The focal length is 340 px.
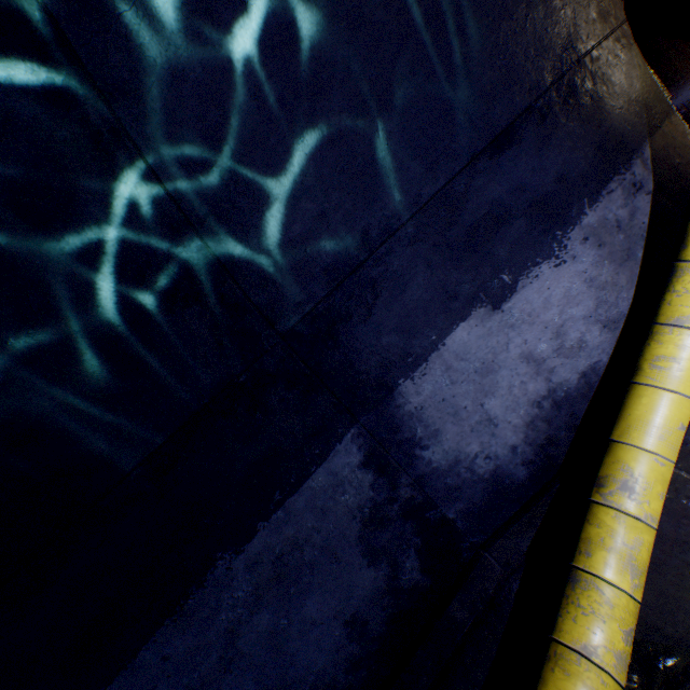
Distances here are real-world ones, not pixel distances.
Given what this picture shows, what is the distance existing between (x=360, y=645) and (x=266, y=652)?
72cm

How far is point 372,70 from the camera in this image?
2.28 m

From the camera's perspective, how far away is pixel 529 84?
2637 mm

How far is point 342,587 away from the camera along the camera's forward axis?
107 inches

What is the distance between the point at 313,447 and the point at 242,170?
6.78 feet

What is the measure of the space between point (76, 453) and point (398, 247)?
8.78 ft

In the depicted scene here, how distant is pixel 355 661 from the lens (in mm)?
2664

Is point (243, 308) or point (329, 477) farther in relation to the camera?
point (329, 477)

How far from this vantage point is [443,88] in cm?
248

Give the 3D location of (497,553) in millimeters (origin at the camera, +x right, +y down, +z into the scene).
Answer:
(1303, 1782, 2947)

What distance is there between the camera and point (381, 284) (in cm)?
281

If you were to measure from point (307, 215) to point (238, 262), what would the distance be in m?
0.61

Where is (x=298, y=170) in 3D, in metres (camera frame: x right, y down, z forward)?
(-0.32, -1.20, 2.37)

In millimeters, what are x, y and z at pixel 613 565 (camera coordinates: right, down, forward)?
(1742, 1428, 2234)

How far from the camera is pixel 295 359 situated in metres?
2.79

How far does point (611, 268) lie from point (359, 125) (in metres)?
2.35

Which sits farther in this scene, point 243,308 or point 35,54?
point 243,308

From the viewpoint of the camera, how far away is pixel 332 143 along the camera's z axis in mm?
2387

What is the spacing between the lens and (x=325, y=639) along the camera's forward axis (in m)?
2.63

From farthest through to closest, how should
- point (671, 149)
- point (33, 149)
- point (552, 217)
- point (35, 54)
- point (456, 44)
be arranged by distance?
point (671, 149), point (552, 217), point (456, 44), point (33, 149), point (35, 54)

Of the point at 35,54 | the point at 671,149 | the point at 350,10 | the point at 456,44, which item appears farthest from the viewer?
the point at 671,149

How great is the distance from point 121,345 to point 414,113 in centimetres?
258

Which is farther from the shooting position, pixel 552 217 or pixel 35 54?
pixel 552 217
